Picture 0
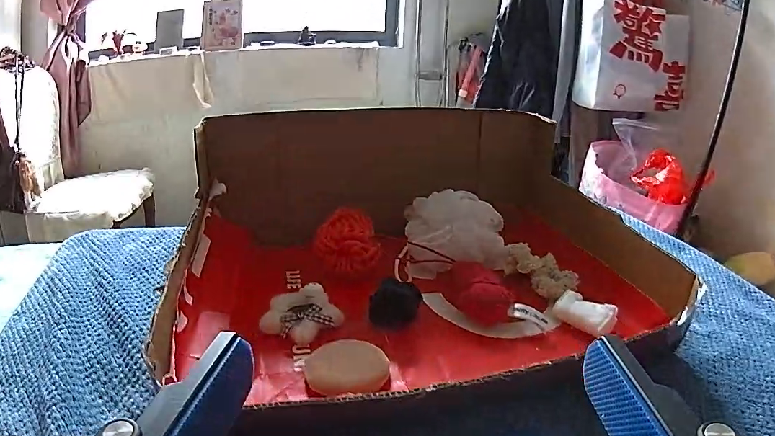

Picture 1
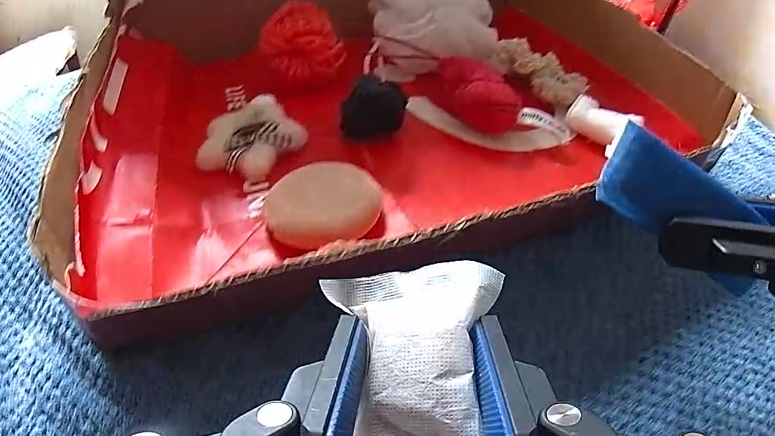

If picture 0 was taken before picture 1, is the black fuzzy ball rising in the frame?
yes
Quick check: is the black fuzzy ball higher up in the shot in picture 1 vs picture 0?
yes
